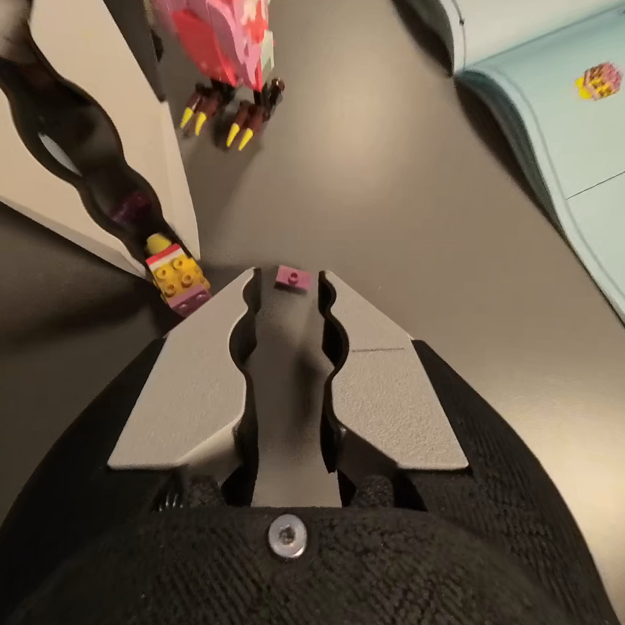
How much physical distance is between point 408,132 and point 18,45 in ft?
0.56

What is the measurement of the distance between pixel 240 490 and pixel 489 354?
128 mm

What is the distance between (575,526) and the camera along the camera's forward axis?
5.9 centimetres

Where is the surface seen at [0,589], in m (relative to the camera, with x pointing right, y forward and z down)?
(-0.045, 0.046, 0.040)

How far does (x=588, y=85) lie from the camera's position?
0.580 feet

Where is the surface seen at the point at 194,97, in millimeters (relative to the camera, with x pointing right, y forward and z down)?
(-61, 165, -110)

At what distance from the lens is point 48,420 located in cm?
14.1

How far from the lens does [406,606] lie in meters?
0.04

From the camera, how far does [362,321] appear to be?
10.4 centimetres

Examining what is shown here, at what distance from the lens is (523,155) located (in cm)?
17.8

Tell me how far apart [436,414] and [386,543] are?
32mm

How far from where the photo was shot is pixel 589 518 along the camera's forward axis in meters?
0.15

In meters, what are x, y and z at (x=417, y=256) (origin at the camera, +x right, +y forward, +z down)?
(0.051, 0.170, -0.028)

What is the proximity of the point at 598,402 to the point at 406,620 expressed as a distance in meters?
0.17

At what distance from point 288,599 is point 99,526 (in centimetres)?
3.3

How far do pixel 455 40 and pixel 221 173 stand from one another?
146mm

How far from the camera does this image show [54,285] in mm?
152

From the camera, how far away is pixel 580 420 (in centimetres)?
16.1
